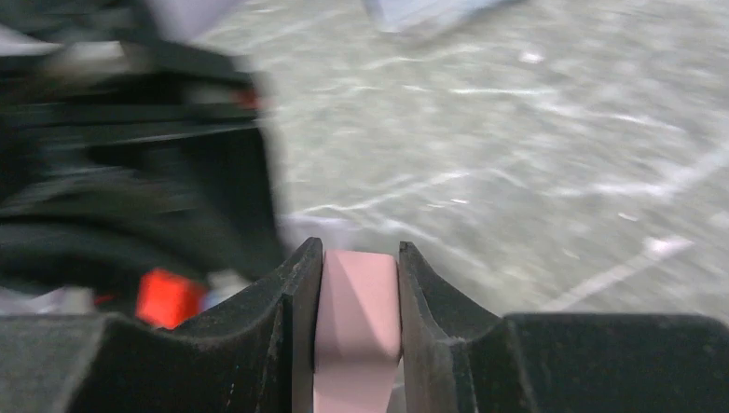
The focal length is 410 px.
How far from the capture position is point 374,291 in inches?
5.09

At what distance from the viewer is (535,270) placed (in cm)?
28.1

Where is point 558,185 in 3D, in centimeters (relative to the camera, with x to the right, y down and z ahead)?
(14.2, -1.6, 29.0)

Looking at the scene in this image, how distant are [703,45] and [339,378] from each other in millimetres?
334

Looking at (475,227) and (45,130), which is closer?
(45,130)

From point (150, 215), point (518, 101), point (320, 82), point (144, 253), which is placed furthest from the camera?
point (320, 82)

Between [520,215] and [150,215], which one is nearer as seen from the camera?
[150,215]

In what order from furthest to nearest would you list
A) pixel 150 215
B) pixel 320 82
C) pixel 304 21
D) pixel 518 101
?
pixel 304 21 → pixel 320 82 → pixel 518 101 → pixel 150 215

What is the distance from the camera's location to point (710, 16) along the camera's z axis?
0.909 ft

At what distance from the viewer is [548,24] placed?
0.331 metres

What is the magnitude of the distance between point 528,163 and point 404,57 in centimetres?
16.3

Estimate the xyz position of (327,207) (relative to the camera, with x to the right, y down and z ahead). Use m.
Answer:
(-0.034, 0.001, 0.374)

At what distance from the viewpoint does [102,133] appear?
90mm

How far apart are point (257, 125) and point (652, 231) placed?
25.4cm

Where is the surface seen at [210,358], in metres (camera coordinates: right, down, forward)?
(-0.018, 0.018, 0.048)

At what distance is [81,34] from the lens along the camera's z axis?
0.082 m

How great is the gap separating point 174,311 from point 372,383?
0.240 metres

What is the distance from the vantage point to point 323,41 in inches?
17.38

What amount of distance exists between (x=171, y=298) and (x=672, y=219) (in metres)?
0.359

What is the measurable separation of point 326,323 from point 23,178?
8.0cm

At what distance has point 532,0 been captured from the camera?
344 millimetres

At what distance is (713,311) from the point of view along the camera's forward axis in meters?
0.231
